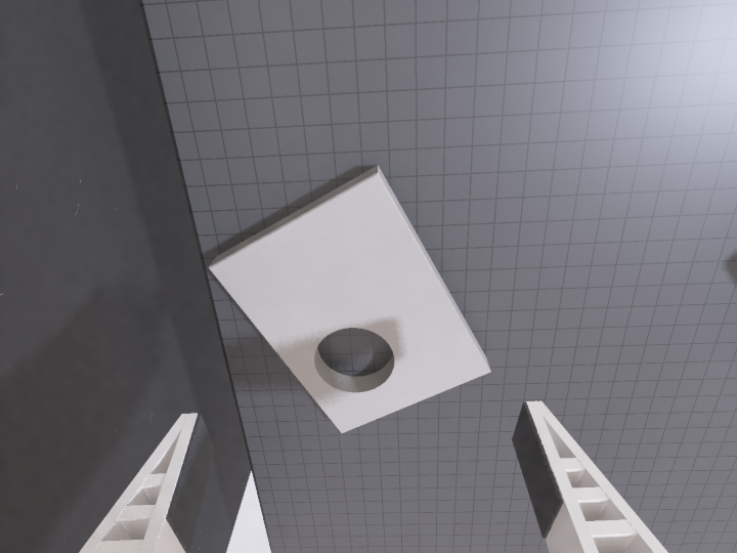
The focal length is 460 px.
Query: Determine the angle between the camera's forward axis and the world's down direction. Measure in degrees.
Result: 27
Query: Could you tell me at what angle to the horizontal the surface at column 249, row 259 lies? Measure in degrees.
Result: 0
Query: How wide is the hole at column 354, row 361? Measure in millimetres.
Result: 29
